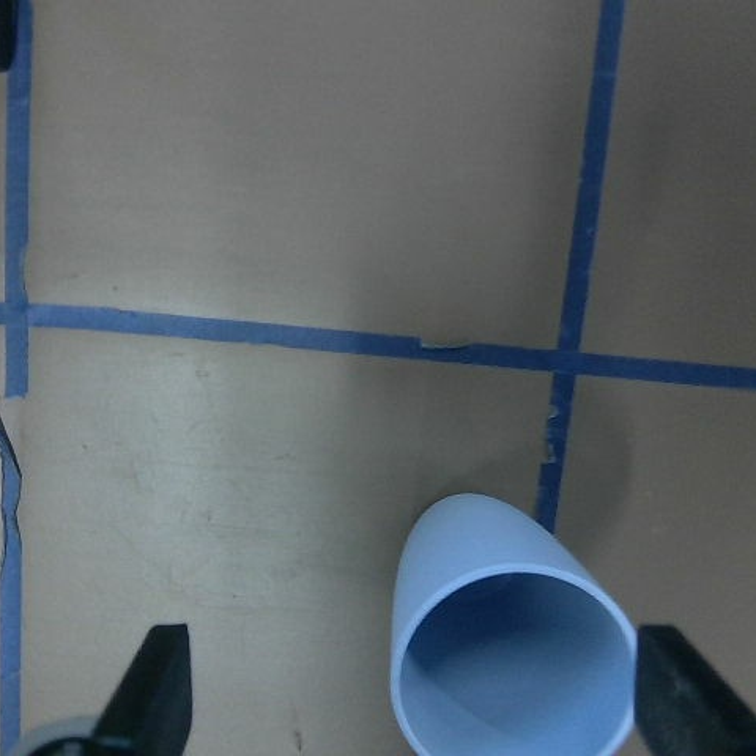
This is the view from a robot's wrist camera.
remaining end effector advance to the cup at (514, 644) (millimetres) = 135
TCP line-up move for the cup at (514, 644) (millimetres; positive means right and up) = [54, -67]
